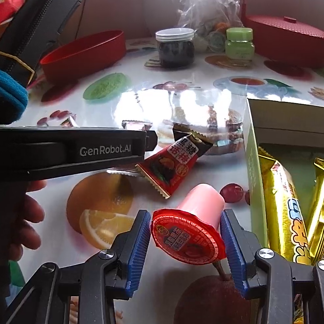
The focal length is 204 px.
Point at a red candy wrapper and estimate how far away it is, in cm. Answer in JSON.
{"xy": [171, 168], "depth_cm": 16.3}
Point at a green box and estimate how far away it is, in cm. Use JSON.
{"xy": [254, 152], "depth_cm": 14.0}
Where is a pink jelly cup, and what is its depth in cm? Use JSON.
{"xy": [187, 237], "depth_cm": 10.2}
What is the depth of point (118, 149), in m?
0.095
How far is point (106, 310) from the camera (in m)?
0.048
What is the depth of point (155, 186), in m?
0.159
